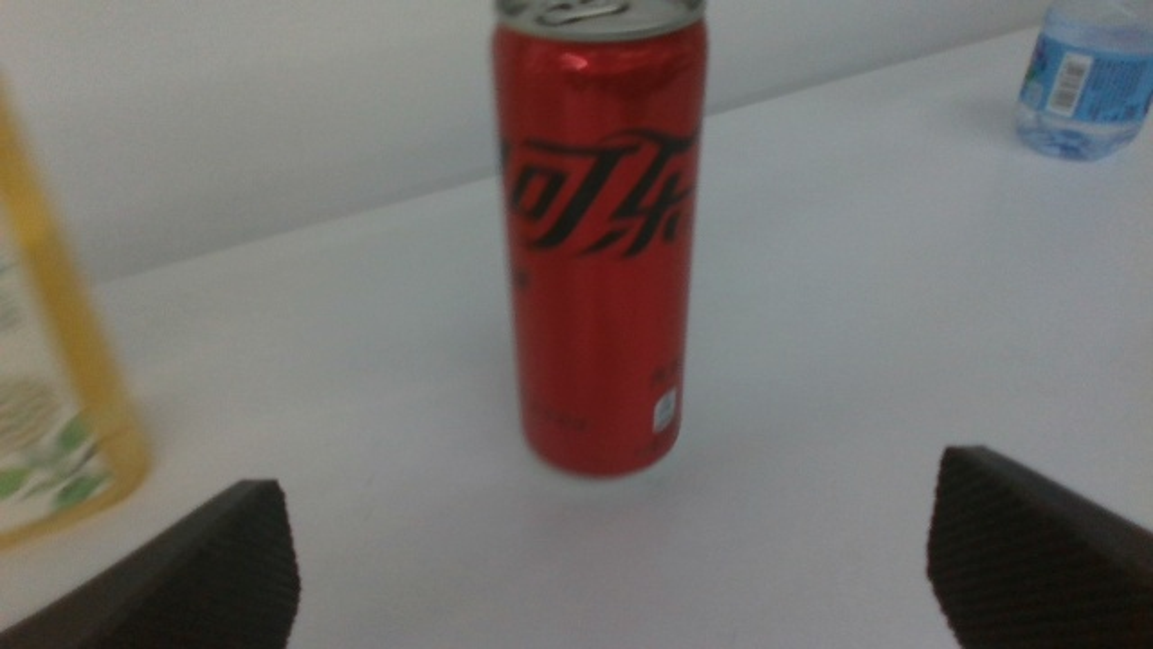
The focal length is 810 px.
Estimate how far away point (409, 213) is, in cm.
43.6
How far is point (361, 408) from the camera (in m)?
0.32
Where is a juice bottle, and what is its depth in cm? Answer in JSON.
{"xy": [44, 397], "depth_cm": 24.2}
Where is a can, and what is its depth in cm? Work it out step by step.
Location: (599, 253)
Opposite edges: (508, 238), (690, 238)
Apparent size = 690 - 508 = 182 px
Physical size ≈ 5.2 cm
Depth = focal length · physical size / apparent size = 810 · 5.2 / 182 = 23.1 cm
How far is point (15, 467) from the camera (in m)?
0.25
